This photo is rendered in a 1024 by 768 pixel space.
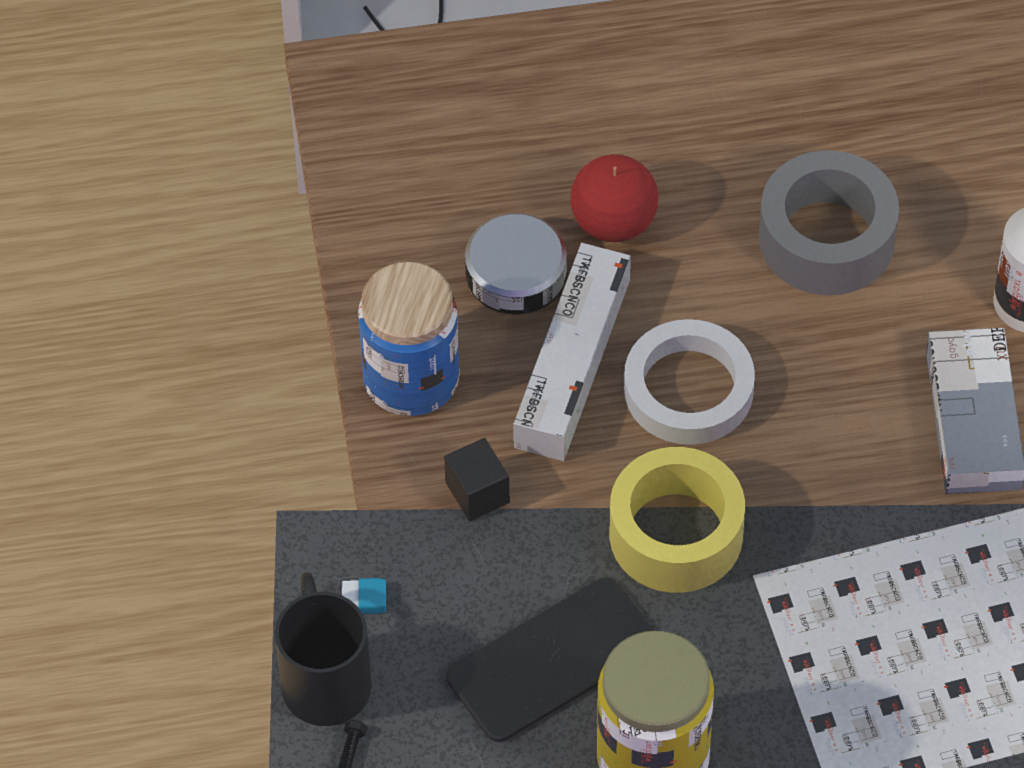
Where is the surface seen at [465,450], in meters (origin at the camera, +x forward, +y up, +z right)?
(3.344, -0.054, -0.038)

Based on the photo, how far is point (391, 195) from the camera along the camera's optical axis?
353.3cm

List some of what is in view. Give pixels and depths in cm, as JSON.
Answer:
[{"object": "box", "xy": [975, 411], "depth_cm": 337.2}]

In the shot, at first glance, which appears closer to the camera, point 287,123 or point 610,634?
point 610,634

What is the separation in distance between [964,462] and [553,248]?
39.2 cm

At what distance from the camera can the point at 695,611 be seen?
3.313 metres

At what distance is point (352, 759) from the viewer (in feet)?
10.620

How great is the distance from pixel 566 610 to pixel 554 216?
1.273ft

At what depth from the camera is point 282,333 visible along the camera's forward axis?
4482 mm

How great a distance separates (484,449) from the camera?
334.4cm

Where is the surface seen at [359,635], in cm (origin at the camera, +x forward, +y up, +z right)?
(324.5, -19.7, -12.0)

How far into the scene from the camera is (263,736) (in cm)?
422.1

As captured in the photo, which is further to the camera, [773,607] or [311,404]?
[311,404]

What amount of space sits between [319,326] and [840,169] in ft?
3.676

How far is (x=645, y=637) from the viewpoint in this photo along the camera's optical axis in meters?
3.149

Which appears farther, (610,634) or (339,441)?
(339,441)

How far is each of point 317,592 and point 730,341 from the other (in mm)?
434

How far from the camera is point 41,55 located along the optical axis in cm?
468.6
